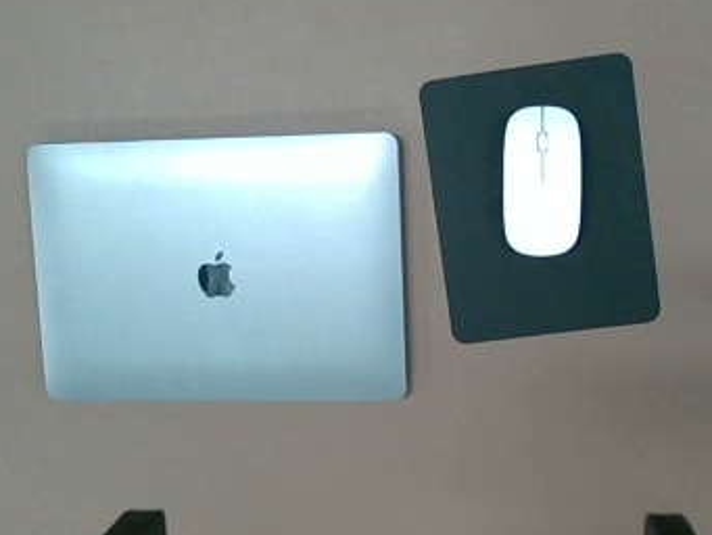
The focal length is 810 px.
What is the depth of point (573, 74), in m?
0.617
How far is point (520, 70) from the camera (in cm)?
62.0
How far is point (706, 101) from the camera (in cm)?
61.3
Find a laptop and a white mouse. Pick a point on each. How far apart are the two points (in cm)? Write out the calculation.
Laptop: at (214, 270), depth ≈ 64.8 cm
White mouse: at (543, 161), depth ≈ 60.9 cm
Offset across the image ≈ 27.2 cm
Depth offset = 64.8 - 60.9 = 3.9 cm
Straight-line distance = √(offset across the image² + depth offset²) = √(27.2² + 3.9²) = 27.5 cm
